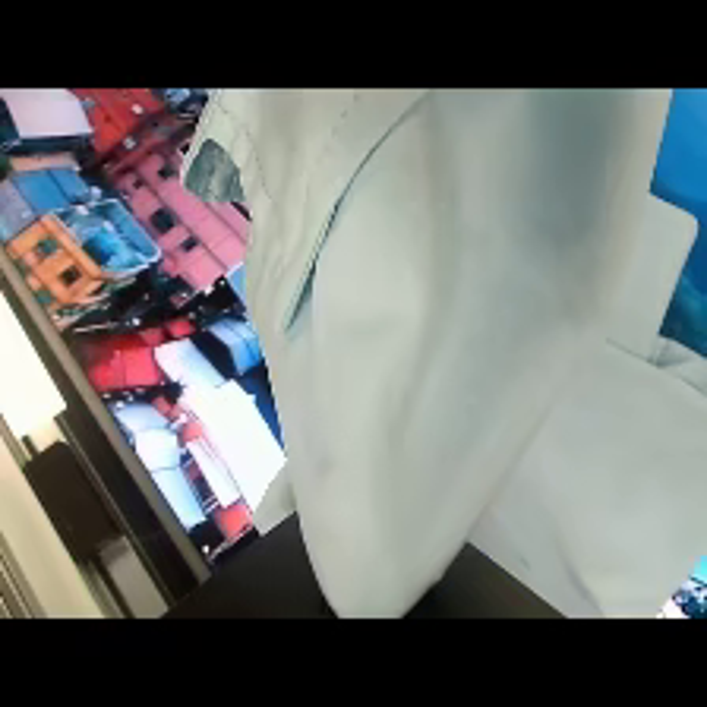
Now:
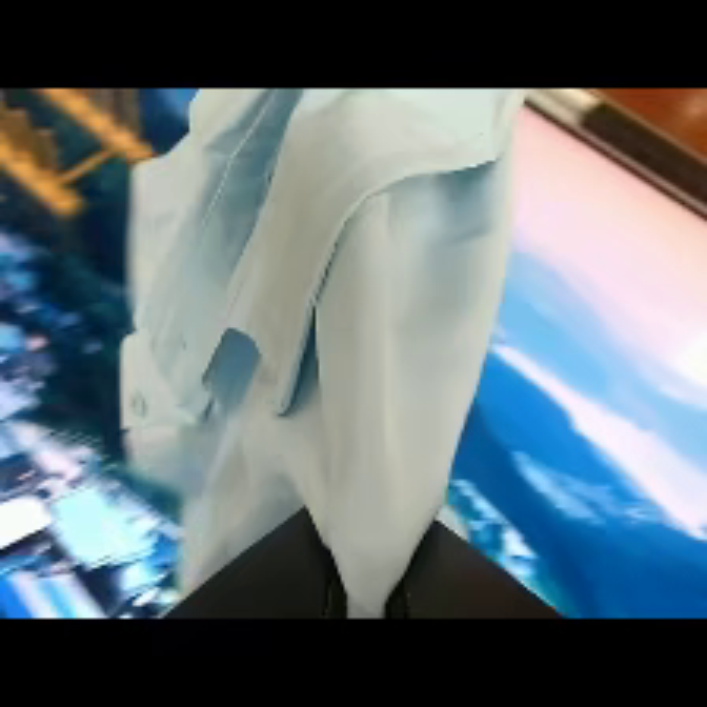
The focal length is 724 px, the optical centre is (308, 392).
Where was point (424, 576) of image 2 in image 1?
on the gripper
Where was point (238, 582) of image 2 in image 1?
on the gripper
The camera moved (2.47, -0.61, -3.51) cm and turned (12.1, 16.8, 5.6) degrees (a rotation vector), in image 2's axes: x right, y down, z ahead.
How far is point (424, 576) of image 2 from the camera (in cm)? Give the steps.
Same point in image 1: it moves with the camera, so can't triangulate
Depth by eye ≈ 12.1 cm
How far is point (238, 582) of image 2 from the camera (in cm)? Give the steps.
Same point in image 1: it moves with the camera, so can't triangulate
Depth by eye ≈ 11.4 cm
